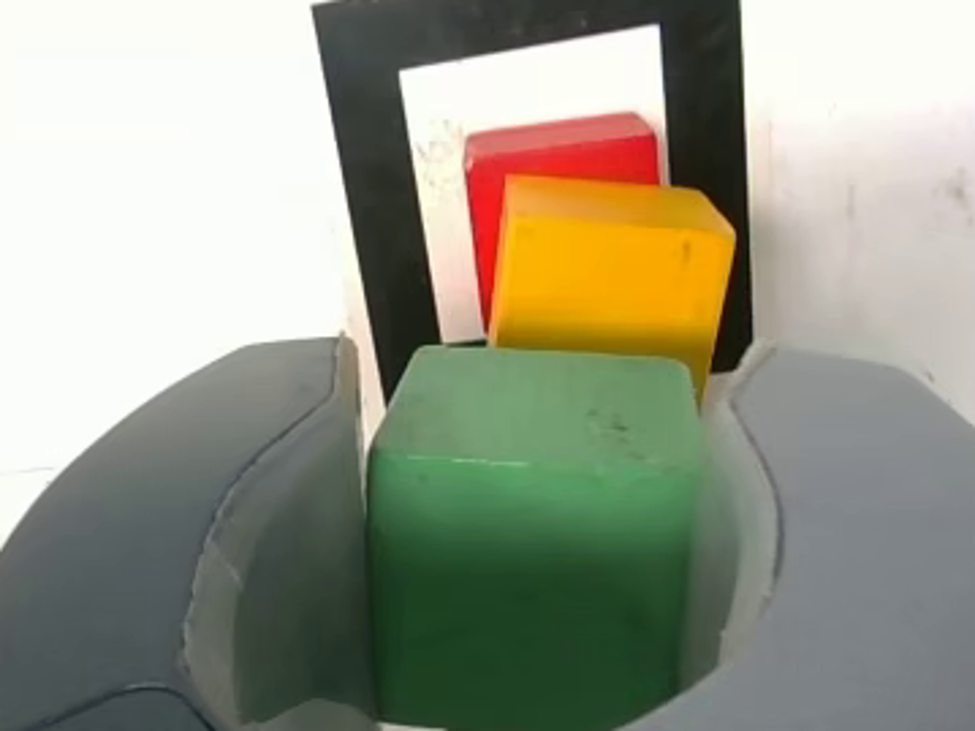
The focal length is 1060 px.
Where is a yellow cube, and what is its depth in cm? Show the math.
Pixel: (615, 267)
Edge pixels: (501, 255), (722, 299)
Size in the image = √((722 - 501)² + (299 - 255)²) = 225 px
Physical size ≈ 4.0 cm
Depth = focal length · physical size / size in the image = 1060 · 4.0 / 225 = 18.8 cm
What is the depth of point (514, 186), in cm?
21.0
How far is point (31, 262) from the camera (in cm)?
28.6
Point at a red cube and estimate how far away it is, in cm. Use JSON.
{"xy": [615, 148], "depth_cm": 22.0}
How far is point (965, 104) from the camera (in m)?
0.244
